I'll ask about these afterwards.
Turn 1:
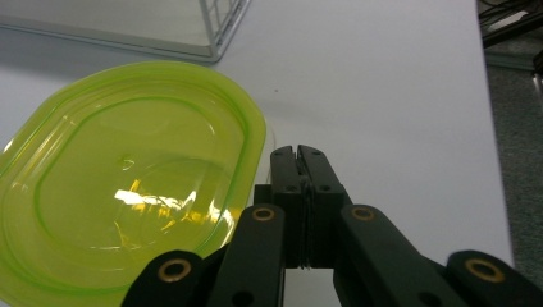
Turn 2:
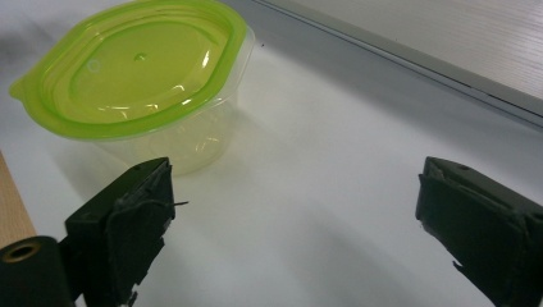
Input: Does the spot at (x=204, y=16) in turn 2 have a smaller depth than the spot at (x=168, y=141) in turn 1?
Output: Yes.
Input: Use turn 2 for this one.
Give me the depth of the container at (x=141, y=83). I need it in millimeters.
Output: 131 mm.
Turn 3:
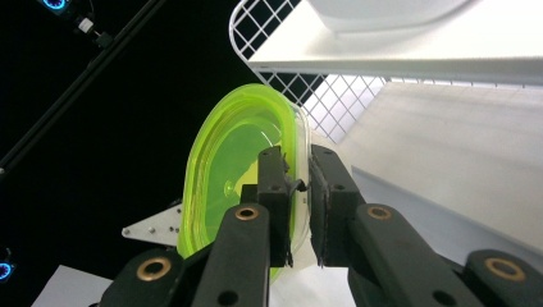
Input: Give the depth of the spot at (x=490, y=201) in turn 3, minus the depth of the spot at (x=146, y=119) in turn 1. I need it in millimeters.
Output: 57 mm.
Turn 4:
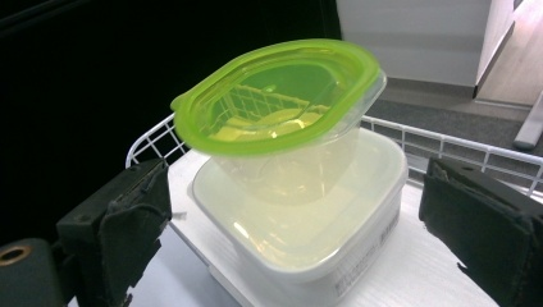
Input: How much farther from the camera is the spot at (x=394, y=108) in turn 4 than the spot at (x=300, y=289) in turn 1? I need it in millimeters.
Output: 1472 mm.
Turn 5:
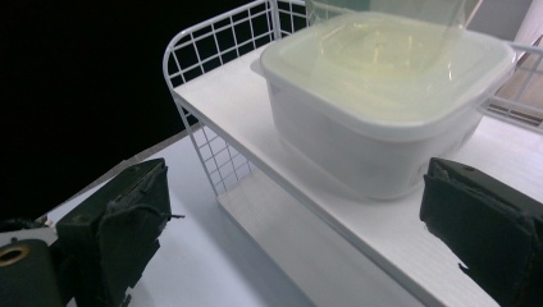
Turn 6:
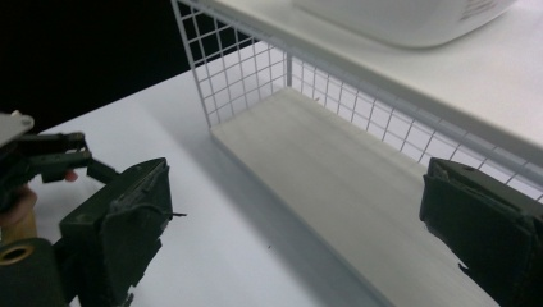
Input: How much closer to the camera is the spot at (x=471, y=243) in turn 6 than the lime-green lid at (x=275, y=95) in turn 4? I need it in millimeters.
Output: 109 mm.
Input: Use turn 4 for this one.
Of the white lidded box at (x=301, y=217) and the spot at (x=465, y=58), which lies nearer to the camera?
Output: The white lidded box at (x=301, y=217).
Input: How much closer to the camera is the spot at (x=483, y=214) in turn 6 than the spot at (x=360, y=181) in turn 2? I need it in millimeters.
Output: 83 mm.
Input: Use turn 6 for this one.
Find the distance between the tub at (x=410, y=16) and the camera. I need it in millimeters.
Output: 127 mm.
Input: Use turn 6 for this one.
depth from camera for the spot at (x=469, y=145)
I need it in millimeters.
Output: 113 mm.
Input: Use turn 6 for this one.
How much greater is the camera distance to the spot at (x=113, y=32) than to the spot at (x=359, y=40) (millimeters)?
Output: 603 mm.
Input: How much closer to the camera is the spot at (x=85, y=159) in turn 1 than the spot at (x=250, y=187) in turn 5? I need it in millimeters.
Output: 257 mm.
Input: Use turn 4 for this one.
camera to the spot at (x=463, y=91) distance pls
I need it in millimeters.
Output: 1508 mm.
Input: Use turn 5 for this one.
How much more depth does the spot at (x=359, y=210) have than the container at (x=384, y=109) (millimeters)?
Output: 35 mm.
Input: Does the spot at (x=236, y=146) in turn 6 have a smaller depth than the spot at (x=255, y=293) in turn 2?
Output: No.
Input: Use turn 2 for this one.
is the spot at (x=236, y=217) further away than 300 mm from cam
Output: No.
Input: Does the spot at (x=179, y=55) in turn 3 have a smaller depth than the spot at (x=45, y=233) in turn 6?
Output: No.
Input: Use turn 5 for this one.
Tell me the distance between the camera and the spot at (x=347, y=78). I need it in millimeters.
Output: 152 mm.
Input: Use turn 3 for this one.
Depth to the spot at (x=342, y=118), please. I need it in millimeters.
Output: 482 mm.
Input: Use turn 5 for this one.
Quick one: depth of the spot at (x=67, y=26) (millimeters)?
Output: 764 mm.
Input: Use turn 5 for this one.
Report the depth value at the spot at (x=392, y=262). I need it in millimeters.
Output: 140 mm.
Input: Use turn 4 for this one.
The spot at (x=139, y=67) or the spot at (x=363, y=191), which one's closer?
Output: The spot at (x=363, y=191).
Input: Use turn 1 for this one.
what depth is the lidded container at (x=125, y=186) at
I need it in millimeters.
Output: 164 mm.
